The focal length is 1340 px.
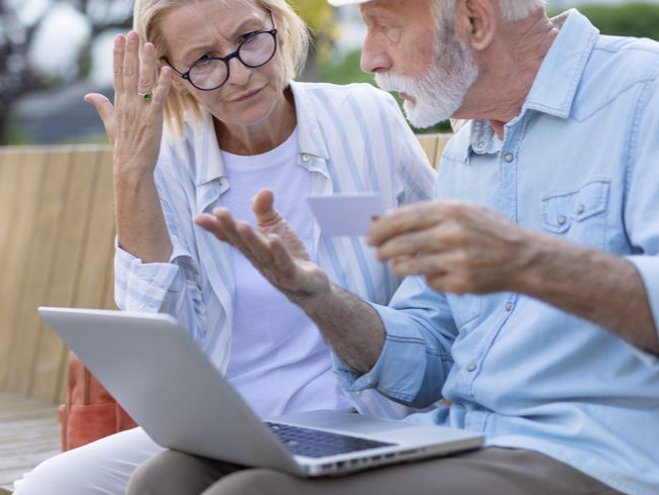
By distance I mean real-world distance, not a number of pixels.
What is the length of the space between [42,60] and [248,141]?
1947 centimetres

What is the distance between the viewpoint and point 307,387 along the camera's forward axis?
267 centimetres

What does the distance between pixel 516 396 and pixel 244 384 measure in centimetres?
74

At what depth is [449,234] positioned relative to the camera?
5.64ft

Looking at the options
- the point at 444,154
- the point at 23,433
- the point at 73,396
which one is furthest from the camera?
the point at 23,433

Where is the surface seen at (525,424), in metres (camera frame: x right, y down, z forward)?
(0.30, 0.27, 2.08)

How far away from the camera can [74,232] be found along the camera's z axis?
4308 millimetres

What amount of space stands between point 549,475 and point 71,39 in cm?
2168

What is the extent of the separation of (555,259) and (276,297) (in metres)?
1.08

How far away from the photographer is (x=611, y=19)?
15.6 m

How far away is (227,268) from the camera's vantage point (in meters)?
2.74

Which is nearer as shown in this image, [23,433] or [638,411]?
[638,411]

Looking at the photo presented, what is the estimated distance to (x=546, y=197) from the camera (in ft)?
6.99

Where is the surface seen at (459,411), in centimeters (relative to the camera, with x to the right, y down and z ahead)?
(22, 28, 228)

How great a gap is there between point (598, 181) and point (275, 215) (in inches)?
21.5

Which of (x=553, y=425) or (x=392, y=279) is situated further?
(x=392, y=279)

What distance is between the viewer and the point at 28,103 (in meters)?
19.9

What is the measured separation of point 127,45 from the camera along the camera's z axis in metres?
2.61

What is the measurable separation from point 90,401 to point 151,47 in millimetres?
794

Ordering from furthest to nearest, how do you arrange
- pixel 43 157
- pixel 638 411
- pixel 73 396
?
pixel 43 157 → pixel 73 396 → pixel 638 411

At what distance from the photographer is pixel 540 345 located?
6.86 feet

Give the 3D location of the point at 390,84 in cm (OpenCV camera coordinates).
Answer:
(10, -28, 229)

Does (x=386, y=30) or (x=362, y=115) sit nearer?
(x=386, y=30)
